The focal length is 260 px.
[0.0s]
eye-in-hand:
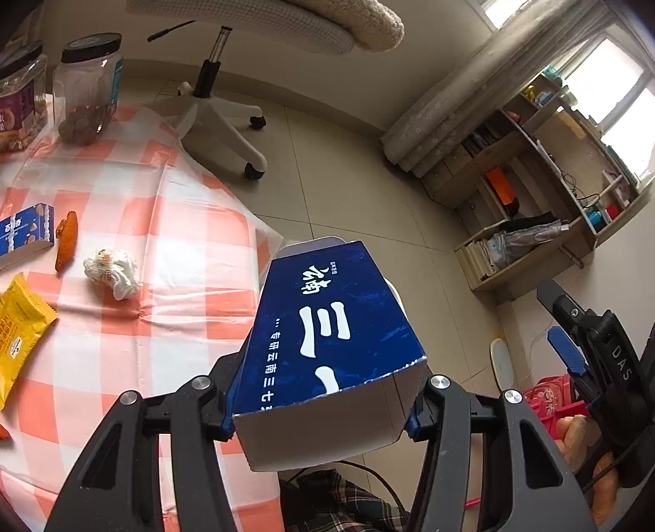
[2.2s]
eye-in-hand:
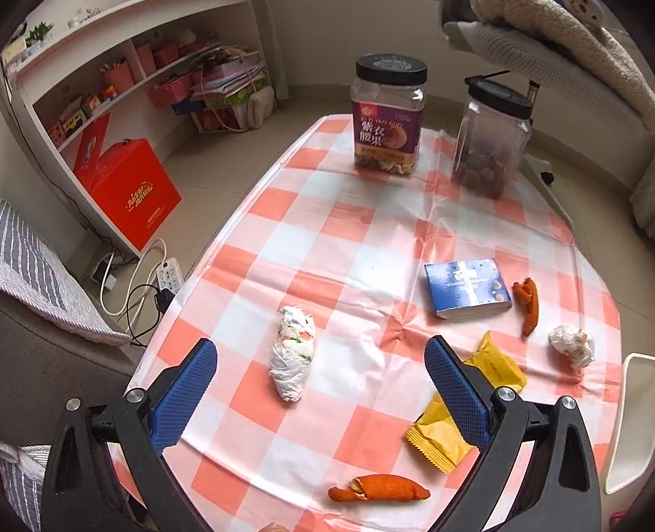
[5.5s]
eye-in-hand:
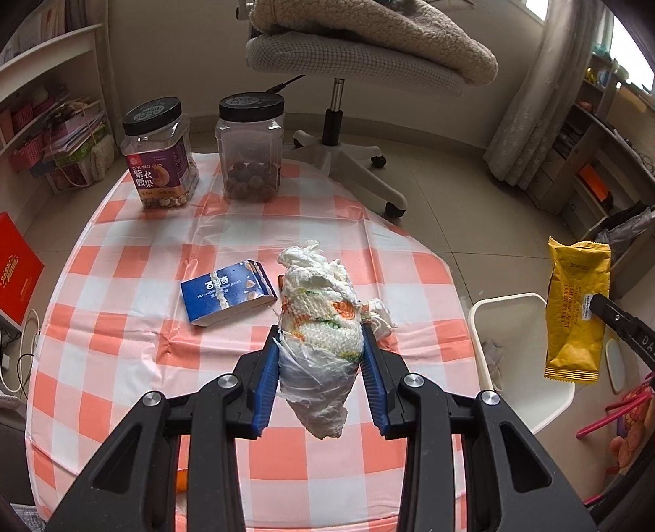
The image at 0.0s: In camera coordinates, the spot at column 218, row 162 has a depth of 69.1 centimeters.
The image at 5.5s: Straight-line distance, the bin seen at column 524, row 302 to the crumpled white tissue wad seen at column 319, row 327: 44.5 centimeters.
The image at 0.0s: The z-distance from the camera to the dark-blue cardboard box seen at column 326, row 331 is 8.4 centimeters.
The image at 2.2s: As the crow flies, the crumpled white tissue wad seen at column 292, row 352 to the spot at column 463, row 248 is 22.9 centimeters.
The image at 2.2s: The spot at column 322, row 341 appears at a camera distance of 24.5 centimeters.
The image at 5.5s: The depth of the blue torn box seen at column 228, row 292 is 27.7 centimeters.
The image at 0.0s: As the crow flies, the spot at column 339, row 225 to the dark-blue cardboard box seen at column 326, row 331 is 77.6 centimeters.
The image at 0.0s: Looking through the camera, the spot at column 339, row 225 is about 84.4 centimeters away.
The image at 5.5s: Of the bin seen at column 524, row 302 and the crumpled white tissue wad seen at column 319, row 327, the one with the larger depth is the bin.
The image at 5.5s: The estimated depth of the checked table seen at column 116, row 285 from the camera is 26.9 centimeters.
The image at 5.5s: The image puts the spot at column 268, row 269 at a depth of 32.2 centimeters.
